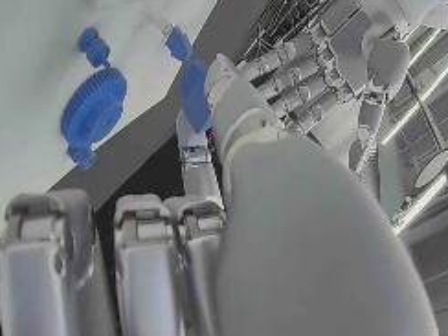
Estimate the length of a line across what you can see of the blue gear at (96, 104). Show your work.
Actual size ≈ 6.2 cm
Edges: (68, 147), (120, 71)
Apparent size = √((120 − 68)² + (147 − 71)²) = 92 px
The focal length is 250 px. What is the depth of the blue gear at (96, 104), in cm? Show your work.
Distance from the camera = focal length × actual size / apparent size = 250 × 6.2 / 92 = 16.8 cm
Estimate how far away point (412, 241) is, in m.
3.023
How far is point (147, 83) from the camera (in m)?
0.247
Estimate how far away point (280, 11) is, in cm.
55.2
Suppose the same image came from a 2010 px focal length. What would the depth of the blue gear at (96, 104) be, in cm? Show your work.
Distance from the camera = focal length × actual size / apparent size = 2010 × 6.2 / 92 = 135.5 cm
